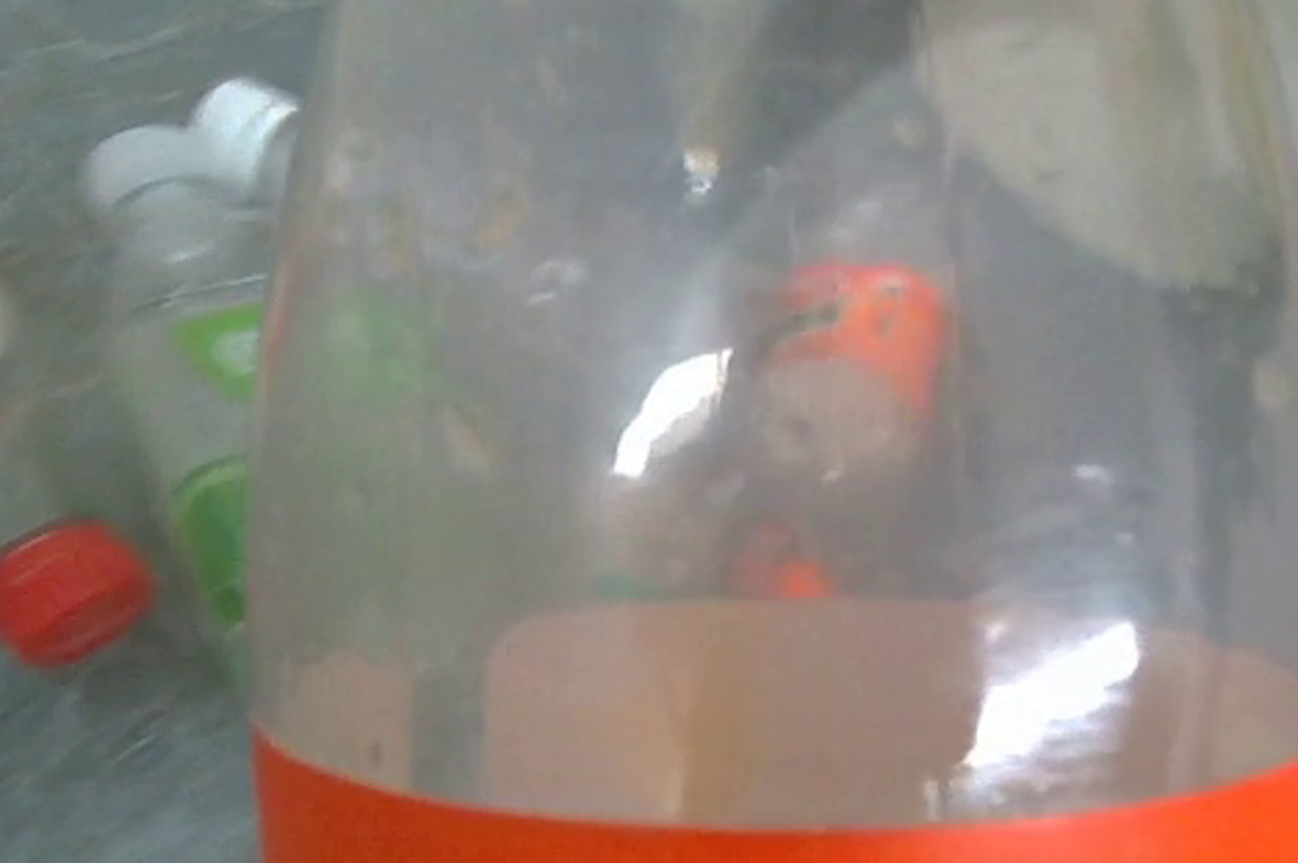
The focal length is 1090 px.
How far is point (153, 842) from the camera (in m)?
0.249
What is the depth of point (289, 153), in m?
0.286
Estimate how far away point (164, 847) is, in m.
0.249
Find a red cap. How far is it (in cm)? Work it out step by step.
Pixel: (65, 587)
Endpoints: (23, 537), (105, 646)
Apparent span = √((105 - 23)² + (646 - 537)²) = 136 px
Real span ≈ 2.9 cm
Depth = focal length × real span / apparent span = 1090 × 2.9 / 136 = 23.2 cm
